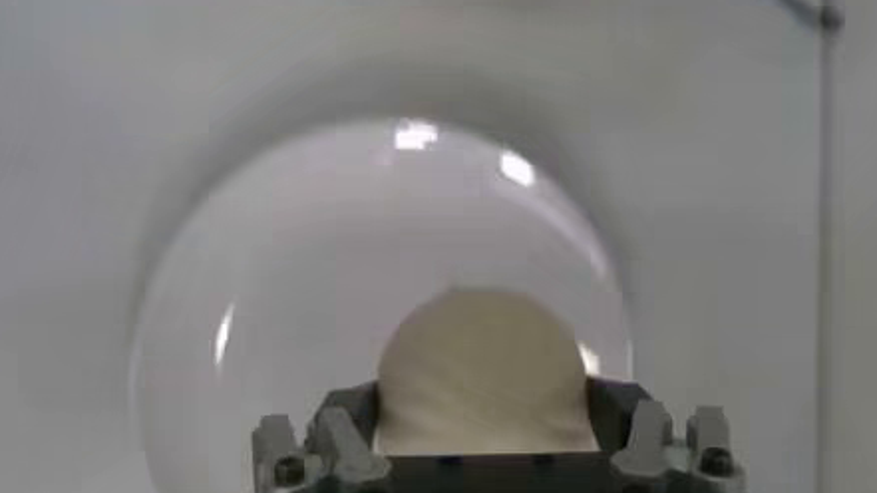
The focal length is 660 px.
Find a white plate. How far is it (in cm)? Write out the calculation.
Location: (380, 213)
Opposite edges: (139, 429), (567, 200)
Apparent size = √((567 − 139)² + (429 − 200)²) = 485 px
Actual size ≈ 29.9 cm
Depth = focal length × actual size ÷ apparent size = 660 × 29.9 ÷ 485 = 40.7 cm
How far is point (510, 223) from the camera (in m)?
0.44
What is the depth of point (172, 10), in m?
0.41
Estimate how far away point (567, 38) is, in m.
0.47
